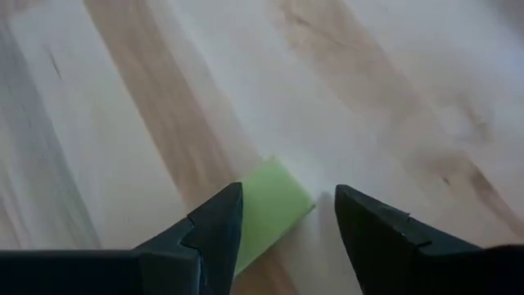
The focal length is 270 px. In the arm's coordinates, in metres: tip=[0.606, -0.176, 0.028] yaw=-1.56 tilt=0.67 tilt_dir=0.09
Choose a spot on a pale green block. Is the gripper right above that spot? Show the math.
Pale green block: at (272, 208)
Spot straight below the gripper: (290, 193)
Gap right in the image ≈ -0.007 m
Gap up in the image ≈ -0.006 m
Image right, in the arm's axes = (cos(yaw), sin(yaw)) = (cos(-1.56), sin(-1.56)) = (0.011, -1.000)
Image up, in the arm's axes = (-sin(yaw), cos(yaw)) = (1.000, 0.011)
Move = gap right × image right + gap up × image up = -0.007 × (0.011, -1.000) + (-0.006) × (1.000, 0.011) = (-0.006, 0.007) m
Target = tip + move = (0.606, -0.176) + (-0.006, 0.007) = (0.600, -0.169) m
Length of the move = √((-0.006)² + 0.007²) = 0.009 m
Lined up (within 0.02 m)? 0.009 < 0.02, so yes
